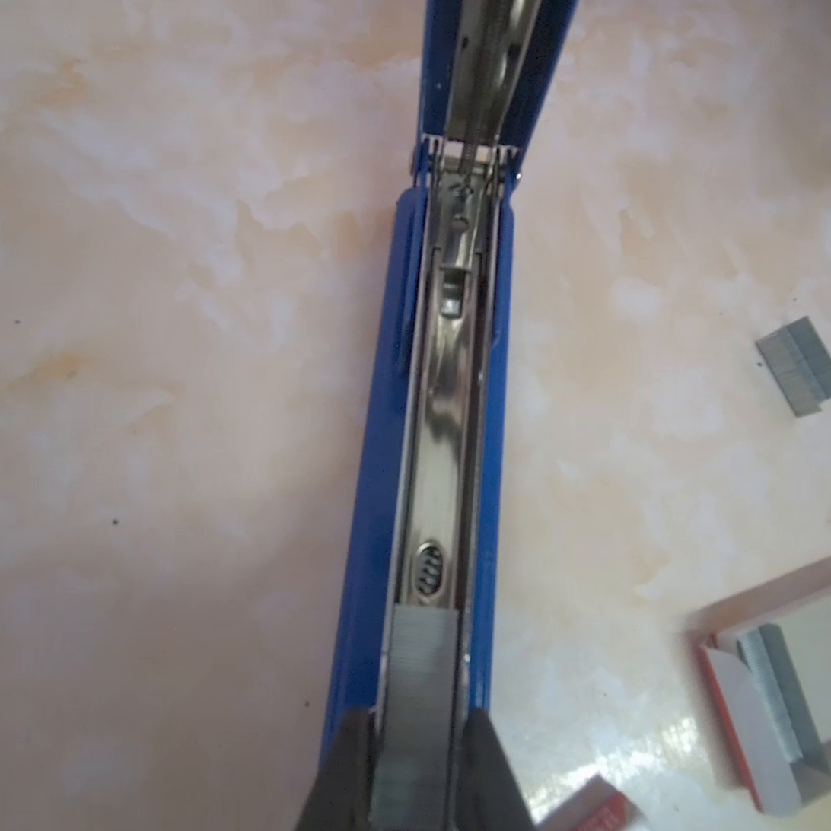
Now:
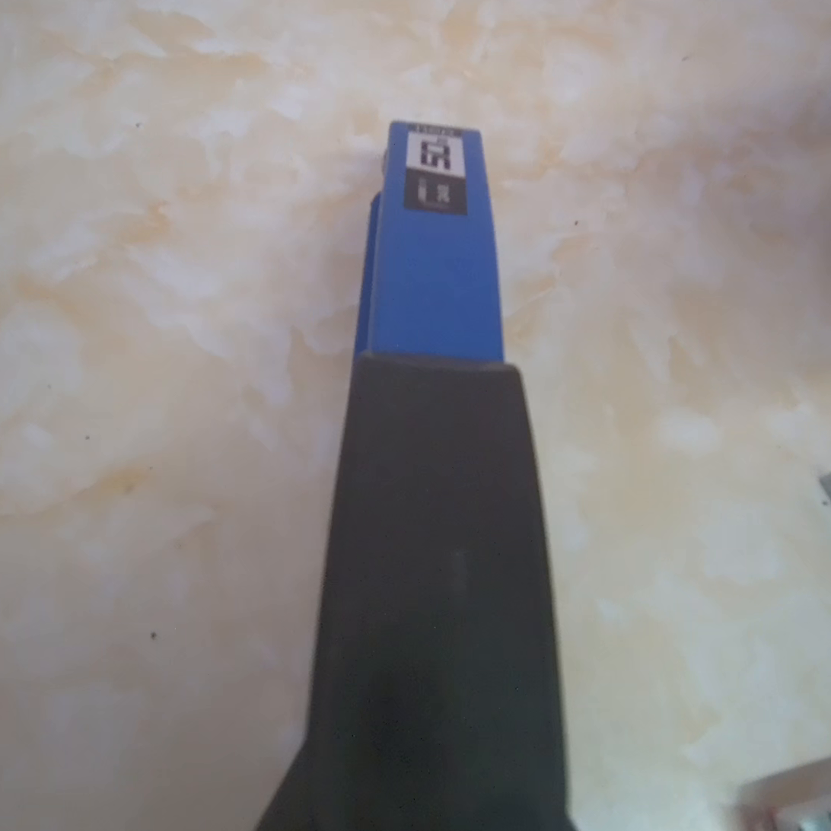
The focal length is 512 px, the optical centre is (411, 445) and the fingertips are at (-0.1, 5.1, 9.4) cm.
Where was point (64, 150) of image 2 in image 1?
out of view
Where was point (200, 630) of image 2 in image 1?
[165, 513]
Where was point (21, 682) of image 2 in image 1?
out of view
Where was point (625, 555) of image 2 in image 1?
[583, 418]
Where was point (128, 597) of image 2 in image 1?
[82, 486]
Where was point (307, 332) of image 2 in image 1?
[254, 205]
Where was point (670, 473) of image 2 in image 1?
[622, 340]
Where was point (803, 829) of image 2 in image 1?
[740, 642]
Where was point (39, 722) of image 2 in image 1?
out of view
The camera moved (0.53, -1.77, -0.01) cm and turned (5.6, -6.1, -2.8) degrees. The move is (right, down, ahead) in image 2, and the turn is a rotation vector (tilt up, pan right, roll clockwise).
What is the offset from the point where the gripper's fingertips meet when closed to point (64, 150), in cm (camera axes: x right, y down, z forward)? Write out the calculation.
Same point in image 1: out of view, so can't triangulate
Estimated depth ≈ 15.7 cm
Right of the camera ≈ -10.7 cm
Down from the camera ≈ -8.5 cm
Offset = (right, down, depth) - fingertips = (-10.7, -8.5, 15.7) - (-0.1, 5.1, 9.4) = (-10.6, -13.6, 6.3) cm
Would closing now pinch that exact spot? no
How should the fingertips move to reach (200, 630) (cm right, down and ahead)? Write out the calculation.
Same point in image 1: (165, 513)
Lens distortion: small, but non-square pixels can throw off triangulation
Estimated depth ≈ 12.5 cm
Right of the camera ≈ -5.1 cm
Down from the camera ≈ 4.2 cm
Offset = (right, down, depth) - fingertips = (-5.1, 4.2, 12.5) - (-0.1, 5.1, 9.4) = (-5.0, -0.9, 3.1) cm
Would closing now pinch that exact spot? no
